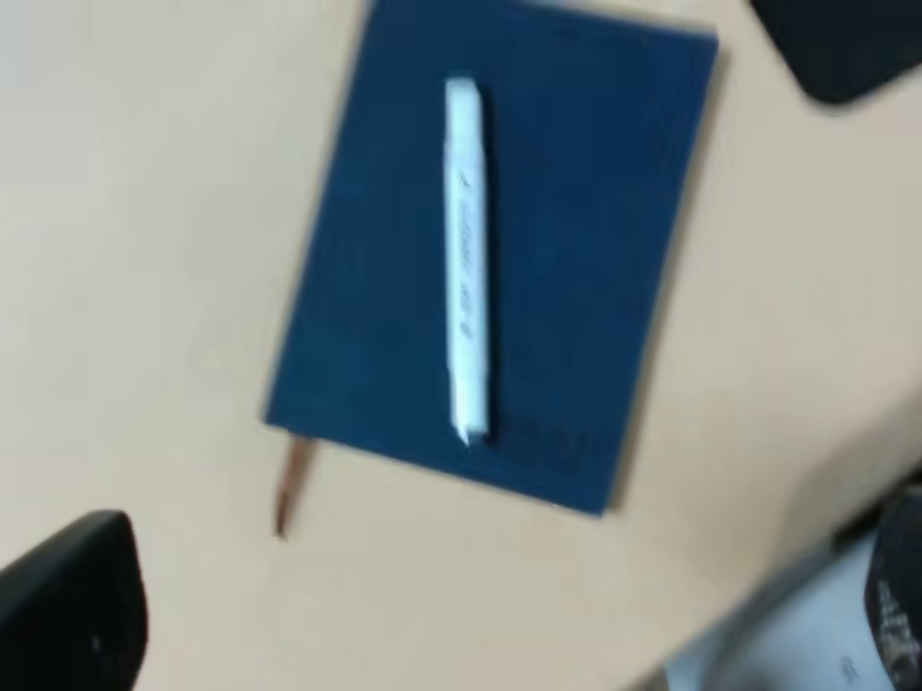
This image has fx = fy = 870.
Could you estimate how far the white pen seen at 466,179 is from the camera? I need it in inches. 13.8 in
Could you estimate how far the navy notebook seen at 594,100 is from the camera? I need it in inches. 14.3 in
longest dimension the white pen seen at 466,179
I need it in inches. 5.9 in
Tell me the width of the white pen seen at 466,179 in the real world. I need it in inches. 0.6 in
